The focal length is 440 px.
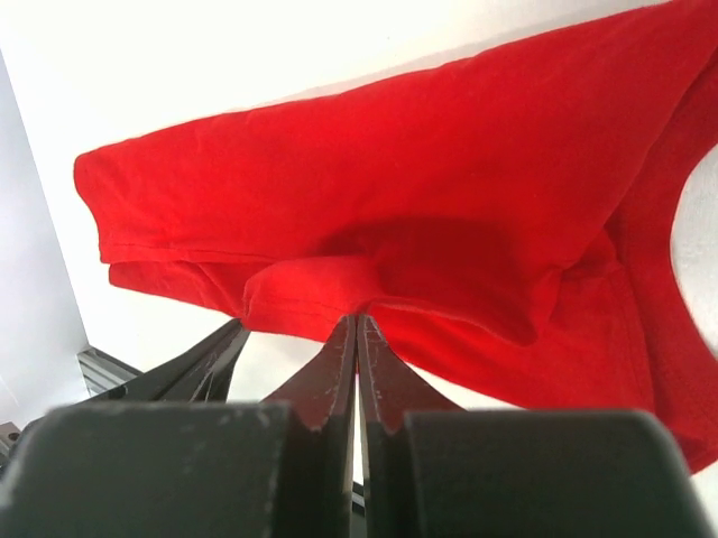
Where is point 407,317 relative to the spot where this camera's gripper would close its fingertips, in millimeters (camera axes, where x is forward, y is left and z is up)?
(156, -34, -12)

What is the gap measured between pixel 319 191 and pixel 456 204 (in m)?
0.104

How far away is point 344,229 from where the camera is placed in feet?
0.986

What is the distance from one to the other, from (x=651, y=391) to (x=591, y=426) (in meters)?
0.227

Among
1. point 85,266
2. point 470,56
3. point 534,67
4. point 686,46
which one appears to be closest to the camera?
point 686,46

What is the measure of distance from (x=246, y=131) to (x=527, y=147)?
222 millimetres

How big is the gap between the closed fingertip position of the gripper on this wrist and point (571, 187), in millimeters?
120

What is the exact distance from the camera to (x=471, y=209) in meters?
0.233

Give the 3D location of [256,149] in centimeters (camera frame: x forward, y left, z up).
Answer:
(33.5, 8.0, 9.6)

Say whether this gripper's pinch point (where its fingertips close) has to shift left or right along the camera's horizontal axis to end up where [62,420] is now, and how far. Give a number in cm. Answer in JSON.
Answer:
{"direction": "left", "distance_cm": 2.2}

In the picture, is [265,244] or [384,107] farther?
[265,244]

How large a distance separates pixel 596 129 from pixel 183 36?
34.2 cm

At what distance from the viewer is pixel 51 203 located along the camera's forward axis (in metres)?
0.671

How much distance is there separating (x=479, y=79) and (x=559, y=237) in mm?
85

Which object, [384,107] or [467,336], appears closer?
[384,107]

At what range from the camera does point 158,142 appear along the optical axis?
1.386 ft

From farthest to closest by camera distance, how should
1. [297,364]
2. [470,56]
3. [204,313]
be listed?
[204,313], [297,364], [470,56]

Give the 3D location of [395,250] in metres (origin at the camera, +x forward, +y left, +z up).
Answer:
(0.284, -0.023, 0.016)

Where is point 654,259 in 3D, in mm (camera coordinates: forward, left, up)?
(209, -142, 7)

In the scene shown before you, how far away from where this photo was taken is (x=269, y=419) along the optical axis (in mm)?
33

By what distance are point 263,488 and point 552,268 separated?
0.711ft

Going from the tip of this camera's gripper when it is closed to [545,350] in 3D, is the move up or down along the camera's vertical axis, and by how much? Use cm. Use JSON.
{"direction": "down", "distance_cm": 2.5}

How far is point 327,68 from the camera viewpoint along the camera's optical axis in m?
0.290

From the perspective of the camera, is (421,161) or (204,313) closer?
(421,161)

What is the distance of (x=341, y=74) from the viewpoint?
0.284 metres

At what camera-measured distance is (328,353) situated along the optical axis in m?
0.108

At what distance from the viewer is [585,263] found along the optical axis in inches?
8.45
